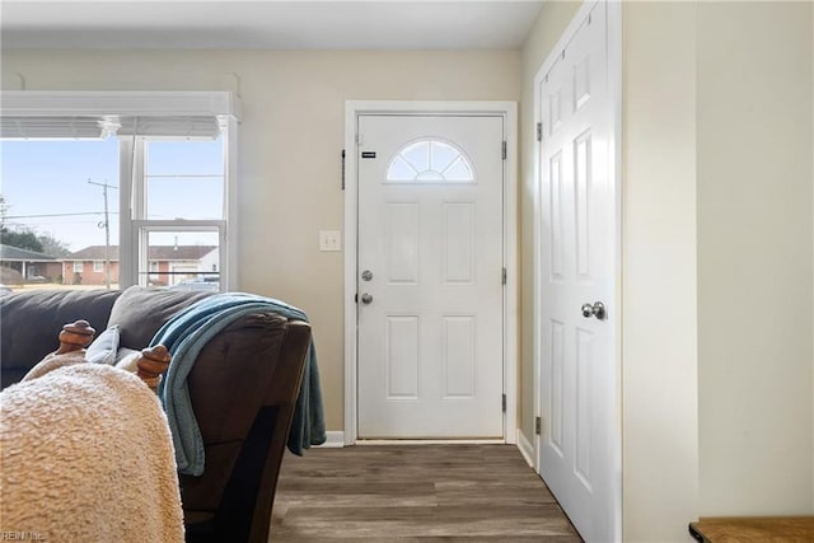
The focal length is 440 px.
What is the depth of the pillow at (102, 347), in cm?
144.5
